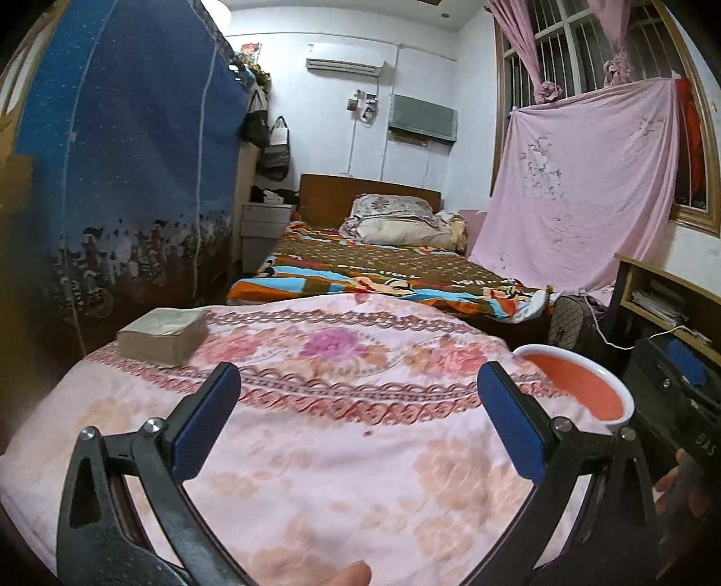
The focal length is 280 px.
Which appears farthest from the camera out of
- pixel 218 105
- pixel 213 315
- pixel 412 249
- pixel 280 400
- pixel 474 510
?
pixel 412 249

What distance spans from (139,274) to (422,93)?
2.998m

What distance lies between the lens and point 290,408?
217mm

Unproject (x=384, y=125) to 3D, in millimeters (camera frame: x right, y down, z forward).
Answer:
(287, -1638, 2467)

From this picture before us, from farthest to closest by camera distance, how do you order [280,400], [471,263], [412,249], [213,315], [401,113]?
[401,113]
[412,249]
[471,263]
[213,315]
[280,400]

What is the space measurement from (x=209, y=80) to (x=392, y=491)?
156.5cm

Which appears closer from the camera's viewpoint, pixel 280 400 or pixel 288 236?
pixel 280 400

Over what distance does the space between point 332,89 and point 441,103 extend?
3.870ft

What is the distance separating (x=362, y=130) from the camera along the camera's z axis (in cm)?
246.3

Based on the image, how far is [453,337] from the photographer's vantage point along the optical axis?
0.381m

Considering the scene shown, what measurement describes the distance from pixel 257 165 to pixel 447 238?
187.2cm

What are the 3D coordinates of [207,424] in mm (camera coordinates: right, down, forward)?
(-48, 45, 73)

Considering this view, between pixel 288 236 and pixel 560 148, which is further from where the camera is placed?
pixel 288 236

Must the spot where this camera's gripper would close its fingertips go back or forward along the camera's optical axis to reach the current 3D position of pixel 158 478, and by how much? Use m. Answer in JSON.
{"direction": "back", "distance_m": 0.090}

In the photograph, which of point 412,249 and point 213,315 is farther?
point 412,249

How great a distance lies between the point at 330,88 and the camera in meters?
2.279

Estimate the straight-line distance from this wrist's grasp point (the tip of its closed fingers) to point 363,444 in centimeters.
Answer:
10.5

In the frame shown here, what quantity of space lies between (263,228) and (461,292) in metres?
1.697

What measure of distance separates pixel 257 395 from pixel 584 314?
3.344ft

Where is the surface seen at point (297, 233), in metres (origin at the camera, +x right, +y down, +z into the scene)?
(-0.440, -0.403, 2.025)

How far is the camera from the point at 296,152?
96.65 inches

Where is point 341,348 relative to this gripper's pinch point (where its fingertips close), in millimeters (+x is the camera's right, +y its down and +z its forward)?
(-18, 40, 208)

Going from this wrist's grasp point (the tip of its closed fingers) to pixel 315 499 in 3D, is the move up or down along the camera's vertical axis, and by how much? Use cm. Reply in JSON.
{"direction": "down", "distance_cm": 10.0}

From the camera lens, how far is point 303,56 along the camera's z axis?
211.9 centimetres

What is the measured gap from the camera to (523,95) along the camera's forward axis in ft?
4.562

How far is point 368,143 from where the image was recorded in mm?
2512

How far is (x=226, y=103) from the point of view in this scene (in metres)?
1.214
